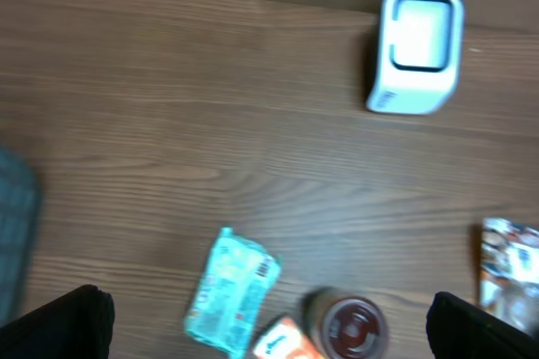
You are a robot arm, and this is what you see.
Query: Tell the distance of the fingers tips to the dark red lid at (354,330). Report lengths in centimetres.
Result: Around 24.2 centimetres
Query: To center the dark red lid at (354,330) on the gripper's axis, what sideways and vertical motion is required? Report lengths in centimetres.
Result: Right by 7.9 centimetres, down by 17.7 centimetres
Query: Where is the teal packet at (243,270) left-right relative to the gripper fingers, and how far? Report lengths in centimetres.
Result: Left by 2.6 centimetres
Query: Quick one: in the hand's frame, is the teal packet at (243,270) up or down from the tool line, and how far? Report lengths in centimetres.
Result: Down by 17.2 centimetres
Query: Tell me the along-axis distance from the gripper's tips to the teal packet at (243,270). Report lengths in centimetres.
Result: Around 22.2 centimetres
